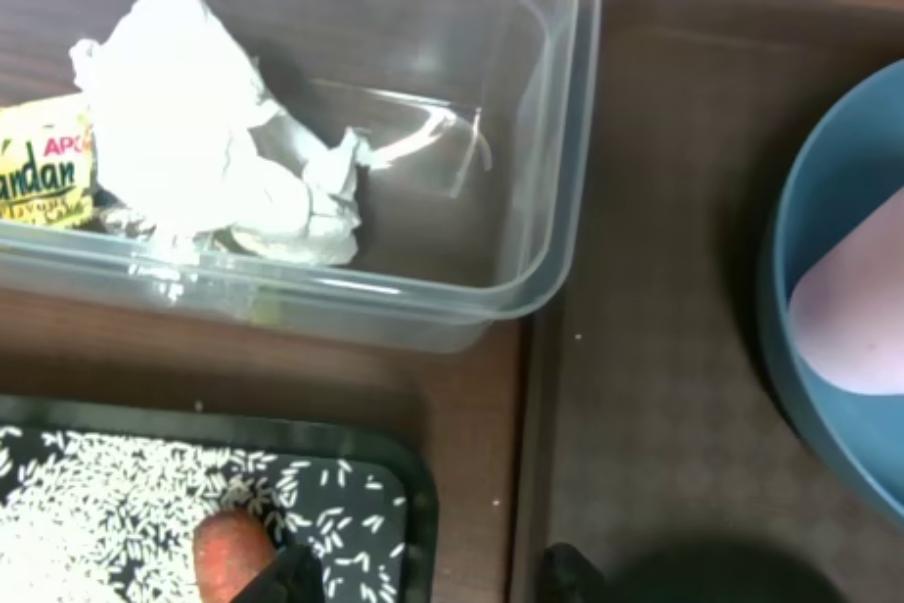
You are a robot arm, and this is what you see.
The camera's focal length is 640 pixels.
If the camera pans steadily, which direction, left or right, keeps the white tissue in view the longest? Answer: left
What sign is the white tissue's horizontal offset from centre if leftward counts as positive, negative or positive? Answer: positive
